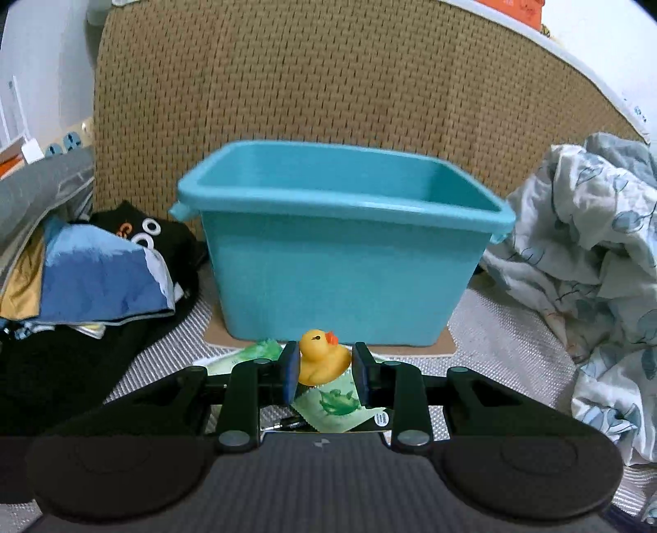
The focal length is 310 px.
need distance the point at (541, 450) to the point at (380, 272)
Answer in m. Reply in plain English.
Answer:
That's roughly 0.192 metres.
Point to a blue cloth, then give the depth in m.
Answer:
(99, 283), 0.243 metres
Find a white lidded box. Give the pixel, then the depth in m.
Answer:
I can't spot any white lidded box.
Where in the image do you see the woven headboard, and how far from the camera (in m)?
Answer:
(329, 74), 0.340 metres
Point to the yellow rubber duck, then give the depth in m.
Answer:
(319, 355), 0.154 metres
